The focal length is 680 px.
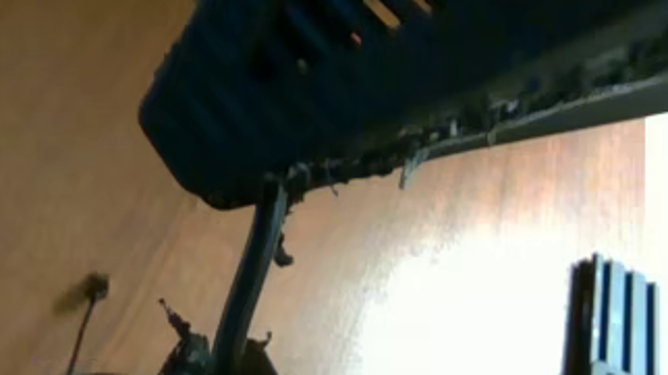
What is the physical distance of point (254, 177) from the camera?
7.9 centimetres

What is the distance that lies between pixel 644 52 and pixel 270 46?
0.04 meters

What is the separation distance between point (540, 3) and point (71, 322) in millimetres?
431

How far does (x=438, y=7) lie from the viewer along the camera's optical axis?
7.2cm

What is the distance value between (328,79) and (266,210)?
0.02 m

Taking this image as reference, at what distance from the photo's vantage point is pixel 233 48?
7.9 cm

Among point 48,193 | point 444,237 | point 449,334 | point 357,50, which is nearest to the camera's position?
point 357,50

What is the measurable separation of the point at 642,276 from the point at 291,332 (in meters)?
0.32

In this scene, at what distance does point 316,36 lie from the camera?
7.7 centimetres

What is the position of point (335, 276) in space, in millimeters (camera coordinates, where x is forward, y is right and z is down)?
(528, -1, 67)

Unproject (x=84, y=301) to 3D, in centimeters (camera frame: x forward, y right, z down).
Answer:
(44.6, -17.0, 7.8)

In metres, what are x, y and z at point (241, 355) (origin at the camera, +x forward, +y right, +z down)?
(0.085, -0.012, 0.021)

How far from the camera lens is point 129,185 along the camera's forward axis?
49.8cm

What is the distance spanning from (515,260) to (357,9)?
0.55 m

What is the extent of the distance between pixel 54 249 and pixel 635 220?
1.709 feet

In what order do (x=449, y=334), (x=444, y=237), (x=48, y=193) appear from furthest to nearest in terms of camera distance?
(x=444, y=237) > (x=449, y=334) > (x=48, y=193)

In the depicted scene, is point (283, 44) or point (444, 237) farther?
point (444, 237)

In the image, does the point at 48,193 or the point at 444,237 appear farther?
the point at 444,237

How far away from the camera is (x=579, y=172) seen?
26.76 inches

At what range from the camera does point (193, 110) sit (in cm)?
8.0

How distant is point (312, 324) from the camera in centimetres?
50.2

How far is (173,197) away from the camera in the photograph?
507 mm

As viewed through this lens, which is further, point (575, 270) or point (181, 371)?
point (575, 270)
